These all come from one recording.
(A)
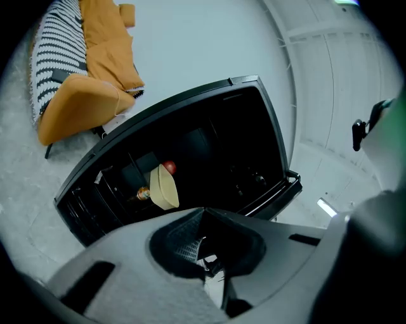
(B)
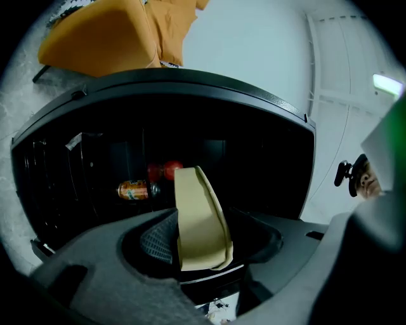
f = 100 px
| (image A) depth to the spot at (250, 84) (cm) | 20.0 |
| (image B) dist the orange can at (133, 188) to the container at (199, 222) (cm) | 25.4 |
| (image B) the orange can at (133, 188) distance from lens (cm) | 23.6 |
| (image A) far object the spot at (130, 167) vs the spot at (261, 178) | spot at (130, 167) |
